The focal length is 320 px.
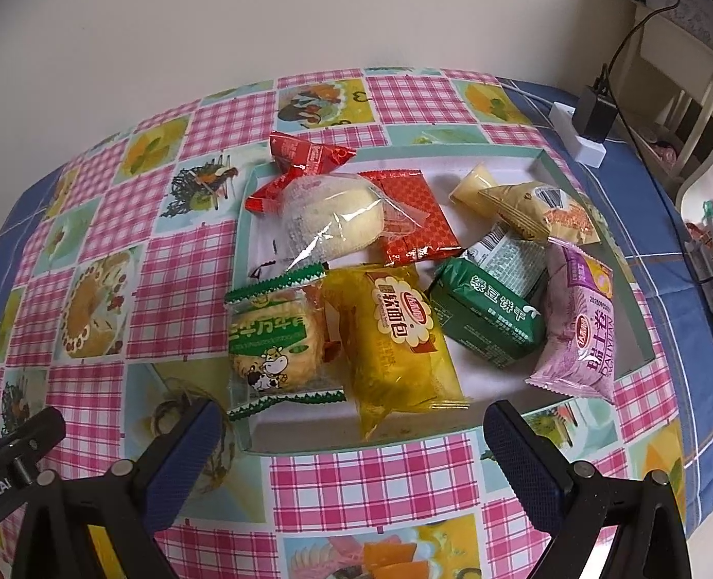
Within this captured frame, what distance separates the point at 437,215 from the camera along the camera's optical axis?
0.232 meters

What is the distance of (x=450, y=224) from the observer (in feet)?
0.812

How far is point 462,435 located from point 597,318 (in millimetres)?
106

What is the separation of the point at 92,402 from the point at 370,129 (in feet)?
1.267

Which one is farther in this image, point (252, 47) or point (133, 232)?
point (252, 47)

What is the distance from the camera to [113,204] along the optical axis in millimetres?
302

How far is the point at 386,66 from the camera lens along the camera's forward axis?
15.94 inches

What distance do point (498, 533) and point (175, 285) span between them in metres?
0.300

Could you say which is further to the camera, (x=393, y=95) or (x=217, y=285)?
(x=393, y=95)

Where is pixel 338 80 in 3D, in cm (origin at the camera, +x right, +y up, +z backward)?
(-2.4, 29.7, -37.7)

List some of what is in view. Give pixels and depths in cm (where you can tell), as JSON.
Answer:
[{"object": "clear-wrapped bun", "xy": [334, 216]}, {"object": "purple roll pack", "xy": [579, 329], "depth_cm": 13.7}, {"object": "green biscuit pack", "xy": [488, 313], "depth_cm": 16.1}, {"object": "yellow bread pack", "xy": [398, 344], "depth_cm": 15.0}, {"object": "red packet", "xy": [414, 218], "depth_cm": 19.8}, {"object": "shallow tray", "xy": [548, 163], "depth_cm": 26.1}]

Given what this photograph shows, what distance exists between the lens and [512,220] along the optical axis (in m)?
0.200

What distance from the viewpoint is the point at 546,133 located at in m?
0.336

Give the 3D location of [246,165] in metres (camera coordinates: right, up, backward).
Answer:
(-0.115, 0.133, -0.304)

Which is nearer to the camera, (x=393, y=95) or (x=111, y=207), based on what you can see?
(x=111, y=207)

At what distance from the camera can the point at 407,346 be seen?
0.150m

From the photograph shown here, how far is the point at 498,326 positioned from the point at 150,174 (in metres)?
0.406

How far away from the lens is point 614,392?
0.564 ft
